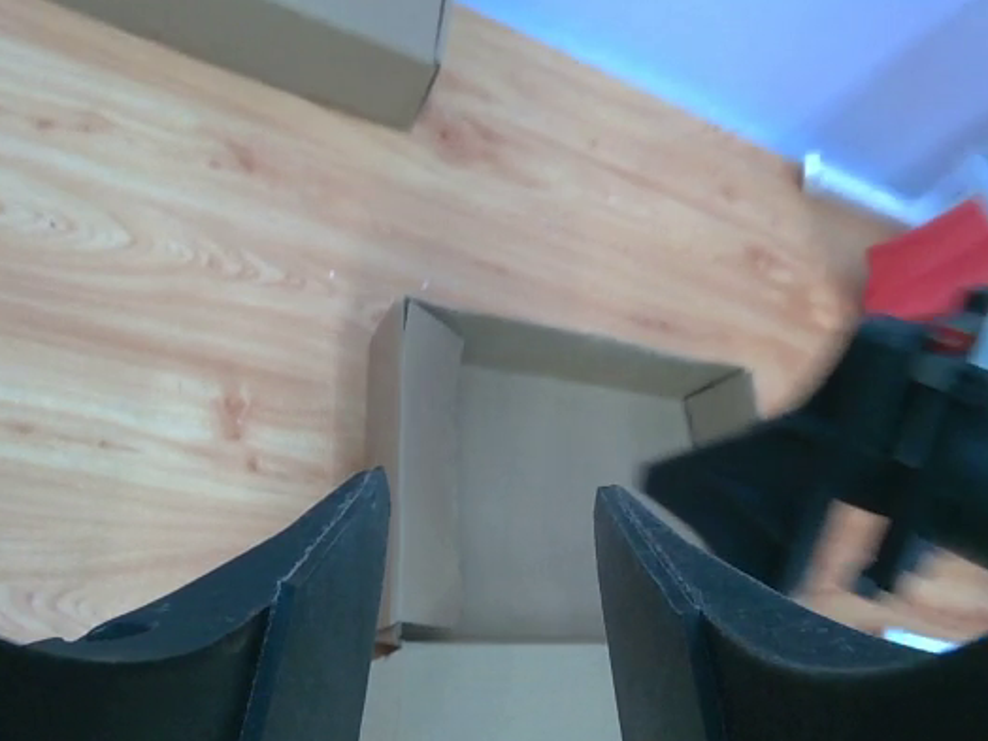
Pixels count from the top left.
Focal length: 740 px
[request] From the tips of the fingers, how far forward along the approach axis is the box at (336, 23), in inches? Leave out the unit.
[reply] 16.2
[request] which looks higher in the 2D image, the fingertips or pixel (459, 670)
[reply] the fingertips
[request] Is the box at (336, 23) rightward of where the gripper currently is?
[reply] no
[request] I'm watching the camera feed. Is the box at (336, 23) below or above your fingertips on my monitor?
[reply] above
